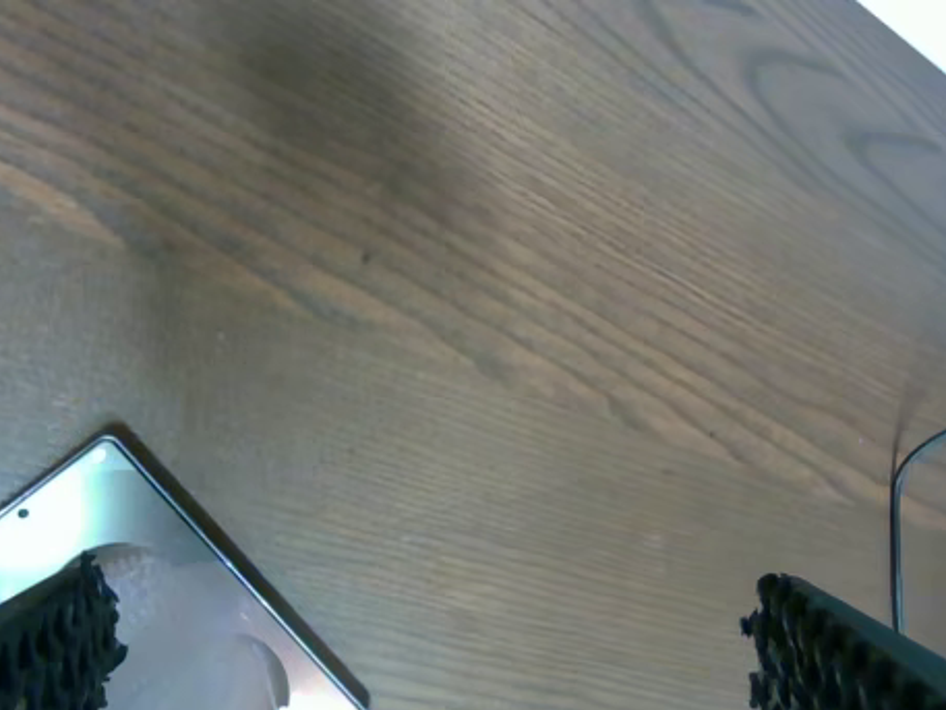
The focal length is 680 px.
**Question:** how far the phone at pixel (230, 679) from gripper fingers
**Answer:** 0.203 meters

